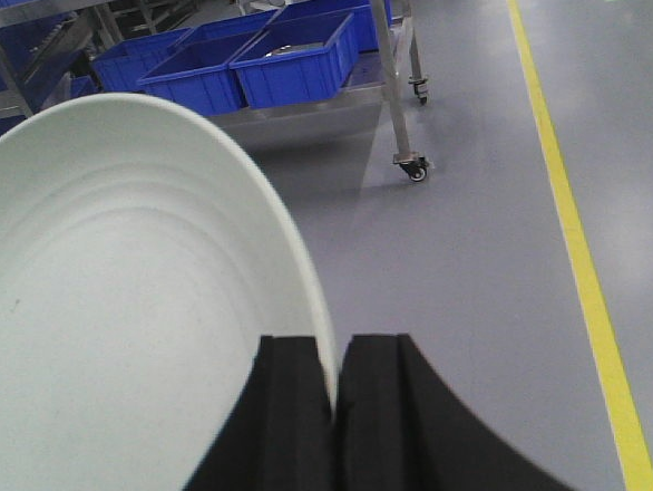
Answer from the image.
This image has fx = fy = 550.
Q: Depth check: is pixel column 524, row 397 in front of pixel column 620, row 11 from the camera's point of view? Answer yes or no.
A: Yes
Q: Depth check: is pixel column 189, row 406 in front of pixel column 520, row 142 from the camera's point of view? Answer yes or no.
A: Yes
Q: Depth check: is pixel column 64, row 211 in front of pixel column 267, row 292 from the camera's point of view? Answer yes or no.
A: No
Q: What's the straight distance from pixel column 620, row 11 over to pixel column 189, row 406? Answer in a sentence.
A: The direct distance between pixel column 620, row 11 and pixel column 189, row 406 works out to 3.40 m.
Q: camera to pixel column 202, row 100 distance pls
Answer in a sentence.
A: The z-distance from the camera to pixel column 202, row 100 is 2.03 m.
